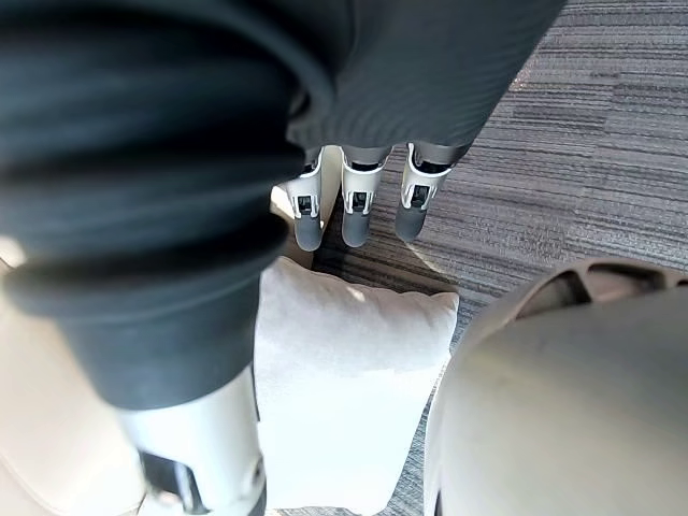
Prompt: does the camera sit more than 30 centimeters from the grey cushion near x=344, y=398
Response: Yes

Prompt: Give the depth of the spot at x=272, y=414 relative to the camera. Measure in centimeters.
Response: 39.5

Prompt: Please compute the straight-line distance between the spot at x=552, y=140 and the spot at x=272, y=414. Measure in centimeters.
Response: 57.6

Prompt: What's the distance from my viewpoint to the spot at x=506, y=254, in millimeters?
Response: 528

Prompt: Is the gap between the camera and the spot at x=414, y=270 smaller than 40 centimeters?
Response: No

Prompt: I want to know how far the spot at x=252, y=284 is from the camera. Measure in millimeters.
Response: 65

